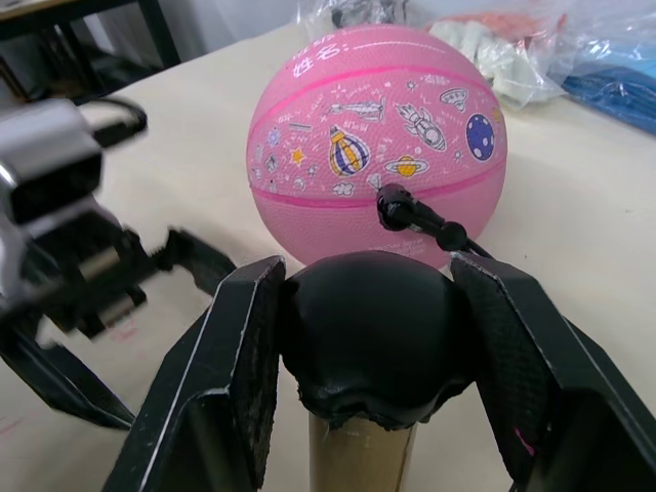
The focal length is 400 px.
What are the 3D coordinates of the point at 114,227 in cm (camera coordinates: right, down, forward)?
(-11.8, -0.9, 21.9)

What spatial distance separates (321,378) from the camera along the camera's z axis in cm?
7.1

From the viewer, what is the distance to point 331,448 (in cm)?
8.9

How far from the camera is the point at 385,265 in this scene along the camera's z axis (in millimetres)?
89

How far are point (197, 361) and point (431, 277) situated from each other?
5.1cm

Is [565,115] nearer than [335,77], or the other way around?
[335,77]

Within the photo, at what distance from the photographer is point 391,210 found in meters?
0.20

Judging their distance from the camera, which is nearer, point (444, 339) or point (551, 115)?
point (444, 339)

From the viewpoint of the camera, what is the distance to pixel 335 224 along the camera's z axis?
0.24m

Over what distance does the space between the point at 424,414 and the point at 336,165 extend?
171mm

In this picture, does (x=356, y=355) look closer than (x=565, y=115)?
Yes

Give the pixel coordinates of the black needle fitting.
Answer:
(397,211)

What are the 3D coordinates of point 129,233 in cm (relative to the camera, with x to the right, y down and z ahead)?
(-11.2, -0.6, 22.5)

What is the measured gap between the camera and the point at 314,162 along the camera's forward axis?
9.02 inches

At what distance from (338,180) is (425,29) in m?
0.48

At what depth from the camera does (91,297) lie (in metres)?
0.21

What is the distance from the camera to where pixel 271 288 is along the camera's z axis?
3.23 inches

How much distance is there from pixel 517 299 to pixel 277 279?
4.8 cm
